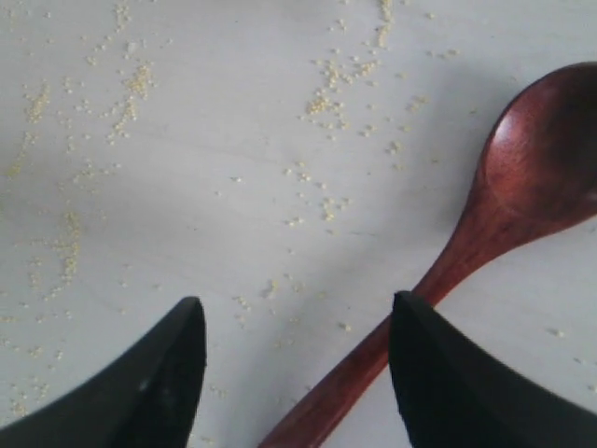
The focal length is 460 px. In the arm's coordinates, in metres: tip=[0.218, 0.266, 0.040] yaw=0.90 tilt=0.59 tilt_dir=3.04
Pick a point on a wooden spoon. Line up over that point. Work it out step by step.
Wooden spoon: pixel (534, 189)
Where the gripper would land: (336, 311)
Offset right in the image ≈ 0.065 m
Offset up in the image ≈ 0.041 m
Image right, in the arm's axes = (cos(yaw), sin(yaw)) = (cos(0.90), sin(0.90)) = (0.622, 0.783)
Image up, in the arm's axes = (-sin(yaw), cos(yaw)) = (-0.783, 0.622)
Move = offset right * image right + offset up * image up = 0.065 * (0.622, 0.783) + 0.041 * (-0.783, 0.622) = (0.008, 0.076) m
Goal = tip + move = (0.218, 0.266) + (0.008, 0.076) = (0.226, 0.342) m
Length of the move = sqrt(0.008^2 + 0.076^2) = 0.076 m
Lined up before the move (within 0.02 m)? 0.076 >= 0.02, so no
